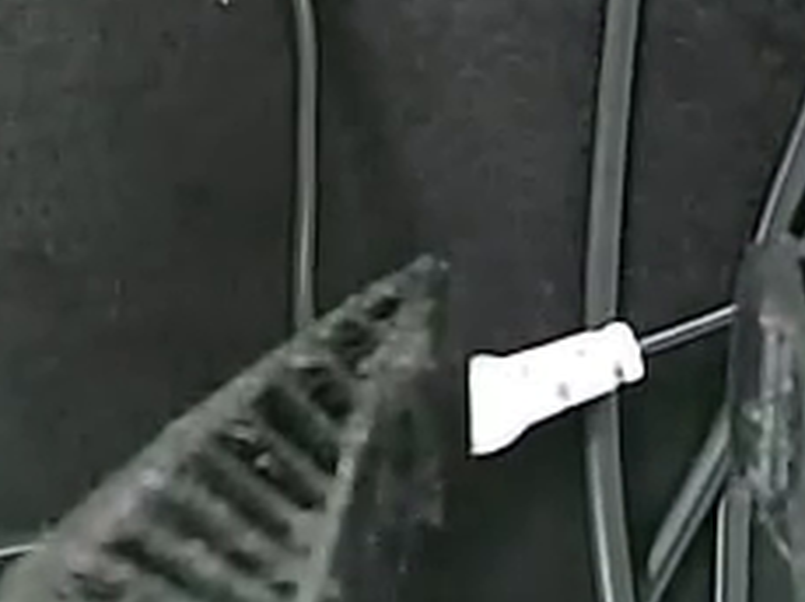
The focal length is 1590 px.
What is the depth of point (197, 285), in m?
0.205
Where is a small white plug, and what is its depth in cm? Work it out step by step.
Pixel: (537, 386)
Endpoints: (469, 411), (632, 330)
Apparent size = √((632 − 469)² + (411 − 330)²) = 182 px
Actual size ≈ 2.2 cm
Depth = focal length × actual size / apparent size = 1590 × 2.2 / 182 = 19.2 cm
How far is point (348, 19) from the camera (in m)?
0.214
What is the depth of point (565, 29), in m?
0.215
